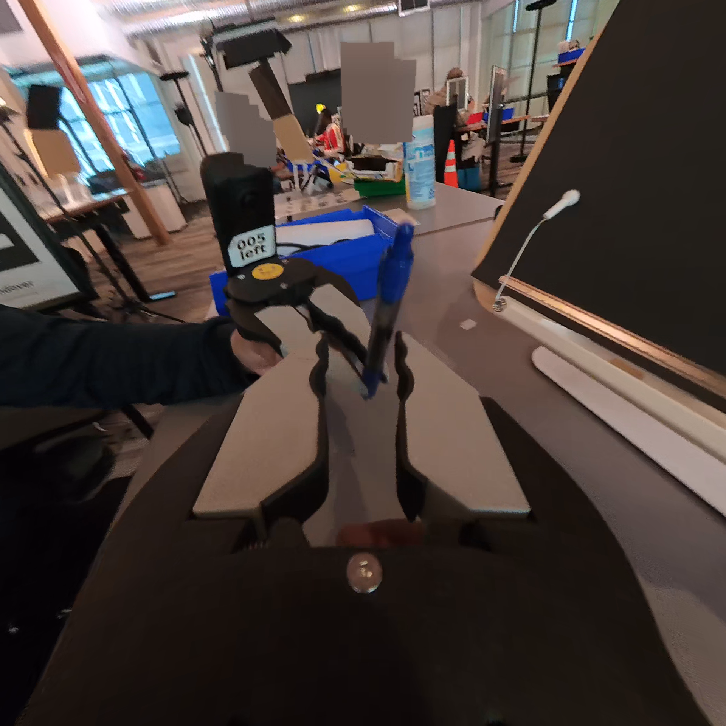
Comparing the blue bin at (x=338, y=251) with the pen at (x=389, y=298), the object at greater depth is the blue bin.
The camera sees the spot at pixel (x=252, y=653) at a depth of four centimetres.
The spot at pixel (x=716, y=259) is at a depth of sixteen centimetres.
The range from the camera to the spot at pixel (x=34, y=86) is one hundred fifty-five centimetres.
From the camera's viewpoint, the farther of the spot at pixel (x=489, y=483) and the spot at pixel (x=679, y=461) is the spot at pixel (x=679, y=461).
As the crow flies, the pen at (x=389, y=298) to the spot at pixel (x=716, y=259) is eighteen centimetres.
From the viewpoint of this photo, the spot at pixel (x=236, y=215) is twenty-two centimetres away.
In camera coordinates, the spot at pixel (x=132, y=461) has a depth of one hundred thirty-two centimetres.
